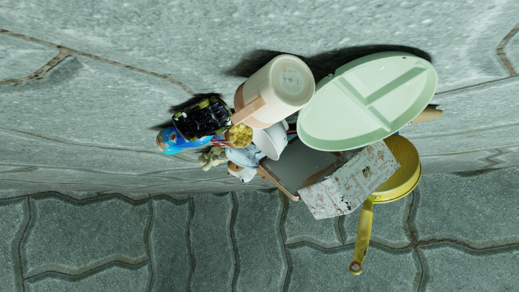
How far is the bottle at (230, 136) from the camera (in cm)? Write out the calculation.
Edges: (217, 146), (251, 127)
Actual size ≈ 8.7 cm
Size in the image = √((251 - 217)² + (146 - 127)²) = 39 px
Focal length ≈ 370 px
Distance from the camera = focal length × actual size / size in the image = 370 × 8.7 / 39 = 82.5 cm
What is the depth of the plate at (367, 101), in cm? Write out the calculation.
Edges: (298, 135), (434, 66)
Actual size ≈ 24.4 cm
Size in the image = √((434 - 298)² + (135 - 66)²) = 153 px
Distance from the camera = focal length × actual size / size in the image = 370 × 24.4 / 153 = 59.0 cm
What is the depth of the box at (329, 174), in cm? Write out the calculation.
Edges: (258, 166), (400, 166)
Actual size ≈ 30.5 cm
Size in the image = 400 - 258 = 142 px
Distance from the camera = focal length × actual size / size in the image = 370 × 30.5 / 142 = 79.5 cm
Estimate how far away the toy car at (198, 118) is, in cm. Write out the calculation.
Edges: (179, 132), (229, 107)
Actual size ≈ 10.7 cm
Size in the image = √((229 - 179)² + (132 - 107)²) = 56 px
Distance from the camera = focal length × actual size / size in the image = 370 × 10.7 / 56 = 70.7 cm
